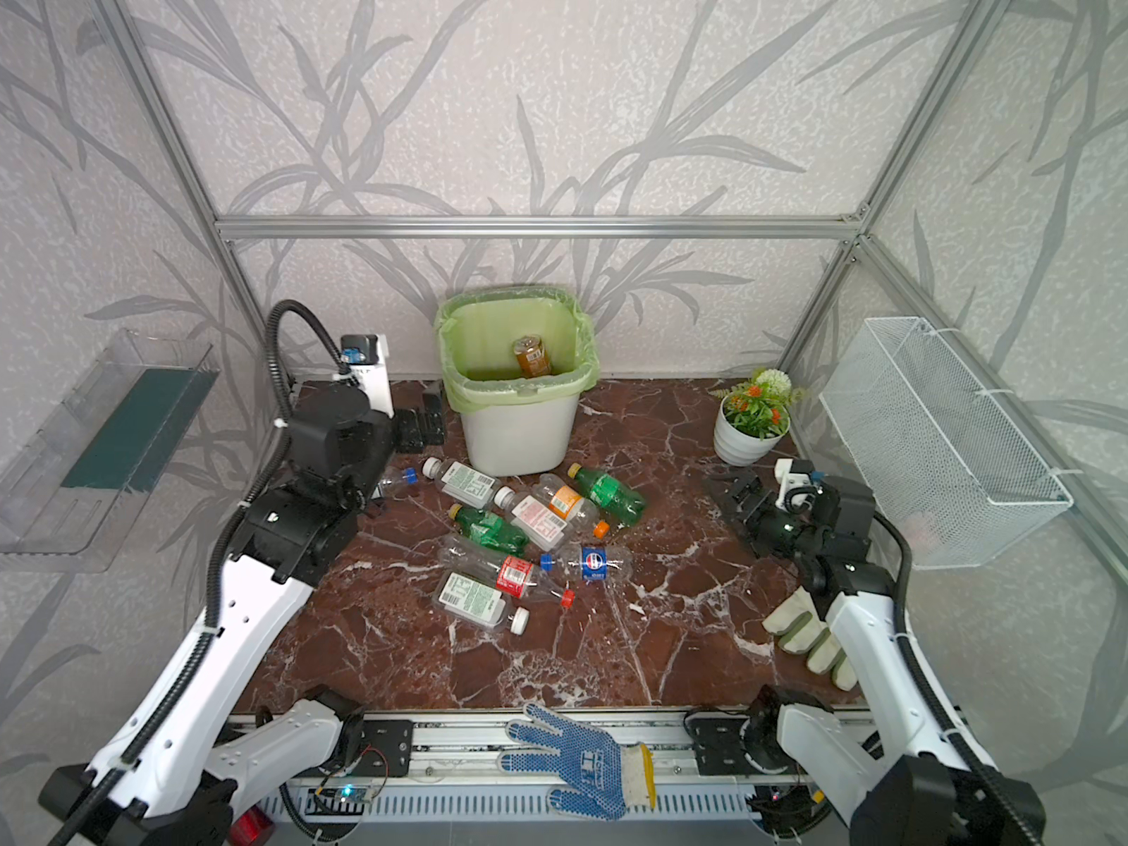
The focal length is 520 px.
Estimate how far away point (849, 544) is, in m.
0.620
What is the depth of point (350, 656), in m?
0.838
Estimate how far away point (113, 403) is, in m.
0.748
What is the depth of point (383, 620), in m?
0.876
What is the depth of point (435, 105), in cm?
83.7
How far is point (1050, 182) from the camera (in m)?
0.663
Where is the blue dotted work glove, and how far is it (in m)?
(601, 775), 0.725 m
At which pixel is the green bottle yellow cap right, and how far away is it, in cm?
(620, 504), 96.2 cm
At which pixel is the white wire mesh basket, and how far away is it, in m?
(947, 488), 0.791 m
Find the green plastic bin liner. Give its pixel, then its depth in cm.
(477, 335), 102.4 cm
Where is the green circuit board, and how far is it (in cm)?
(340, 797), 71.5 cm
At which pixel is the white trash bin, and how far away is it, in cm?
(517, 439), 101.1 cm
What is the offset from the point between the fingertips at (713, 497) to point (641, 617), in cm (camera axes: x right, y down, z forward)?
-9.7, 21.2, 6.1
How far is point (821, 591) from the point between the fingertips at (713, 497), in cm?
24.4
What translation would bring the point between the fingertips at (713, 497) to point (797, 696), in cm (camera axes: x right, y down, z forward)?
4.9, 23.5, -15.2
